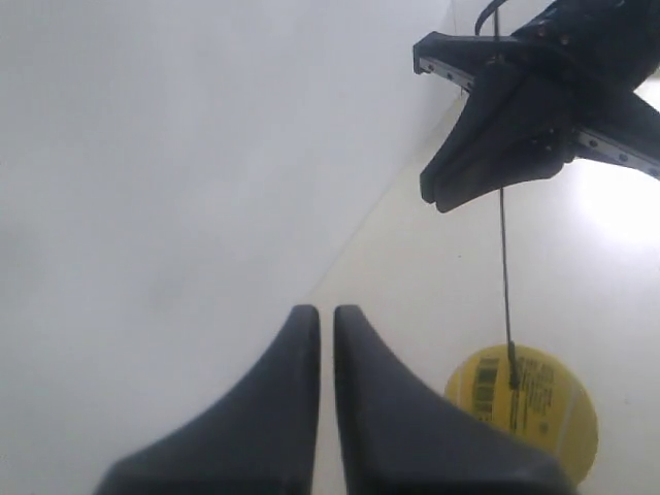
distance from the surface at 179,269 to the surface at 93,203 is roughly ten centimetres
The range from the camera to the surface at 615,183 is seventy-one centimetres.
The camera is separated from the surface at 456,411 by seven centimetres.
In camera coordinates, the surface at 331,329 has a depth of eleven centimetres.
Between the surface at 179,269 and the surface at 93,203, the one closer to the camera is the surface at 93,203.
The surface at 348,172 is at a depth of seventy centimetres.
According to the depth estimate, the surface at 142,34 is thirty-nine centimetres from the camera.
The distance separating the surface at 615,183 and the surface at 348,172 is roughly thirty-seven centimetres.
